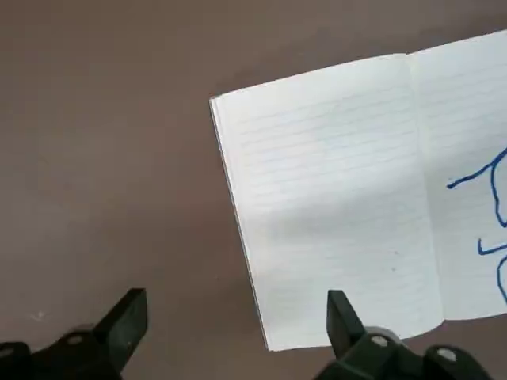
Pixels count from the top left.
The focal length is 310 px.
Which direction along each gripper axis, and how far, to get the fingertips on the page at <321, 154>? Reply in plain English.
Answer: I can touch the page at <321, 154> with my fingertips by moving 5.6 centimetres right, 7.0 centimetres up and 8.1 centimetres forward.
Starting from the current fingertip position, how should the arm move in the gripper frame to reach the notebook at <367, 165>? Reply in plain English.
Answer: I can touch the notebook with my fingertips by moving 9.0 centimetres right, 6.2 centimetres up and 8.0 centimetres forward.
